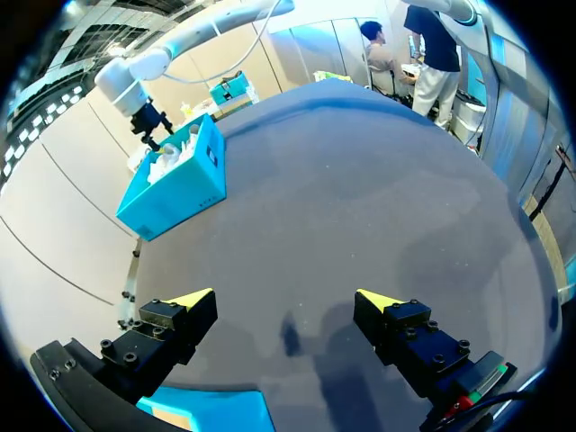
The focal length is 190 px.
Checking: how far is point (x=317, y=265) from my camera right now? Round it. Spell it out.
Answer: twenty-eight centimetres
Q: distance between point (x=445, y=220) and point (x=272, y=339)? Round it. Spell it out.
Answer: thirty-four centimetres
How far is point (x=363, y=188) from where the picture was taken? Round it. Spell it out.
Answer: thirty-four centimetres
